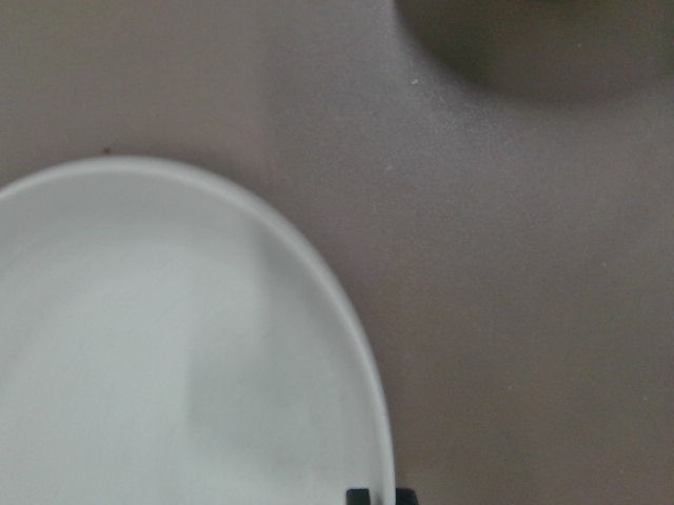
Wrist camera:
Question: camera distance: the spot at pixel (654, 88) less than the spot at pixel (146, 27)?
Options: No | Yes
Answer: Yes

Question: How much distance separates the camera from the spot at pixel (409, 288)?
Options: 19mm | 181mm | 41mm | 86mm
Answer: 181mm

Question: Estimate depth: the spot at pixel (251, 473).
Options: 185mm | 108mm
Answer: 185mm

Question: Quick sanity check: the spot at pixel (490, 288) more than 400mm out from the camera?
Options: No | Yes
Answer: No

